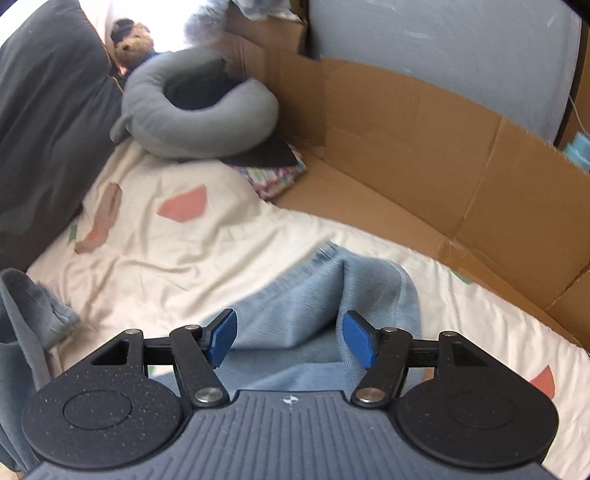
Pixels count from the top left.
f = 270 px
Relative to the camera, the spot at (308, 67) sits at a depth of 41.0cm.
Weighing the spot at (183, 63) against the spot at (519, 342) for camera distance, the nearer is the spot at (519, 342).
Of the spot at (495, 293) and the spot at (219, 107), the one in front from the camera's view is the spot at (495, 293).
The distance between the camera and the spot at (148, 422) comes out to 4.2cm.
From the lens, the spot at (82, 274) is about 33.0cm away.
